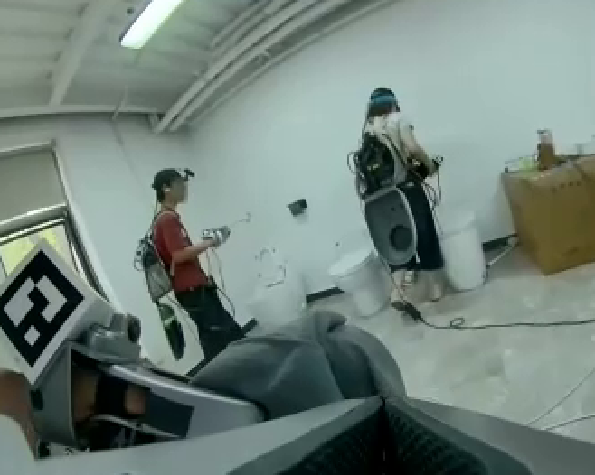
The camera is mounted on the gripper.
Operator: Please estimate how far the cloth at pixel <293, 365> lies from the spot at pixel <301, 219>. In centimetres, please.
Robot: ~271.1 cm
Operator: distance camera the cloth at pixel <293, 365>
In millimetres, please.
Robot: The camera is 173 mm from the cloth at pixel <293, 365>.
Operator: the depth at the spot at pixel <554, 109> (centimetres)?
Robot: Around 143.8 cm.
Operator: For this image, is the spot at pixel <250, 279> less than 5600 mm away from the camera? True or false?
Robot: true
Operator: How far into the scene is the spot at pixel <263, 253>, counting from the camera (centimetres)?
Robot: I'd say 297.4 cm.
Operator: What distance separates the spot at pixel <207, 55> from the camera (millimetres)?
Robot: The camera is 2550 mm from the spot at pixel <207, 55>.
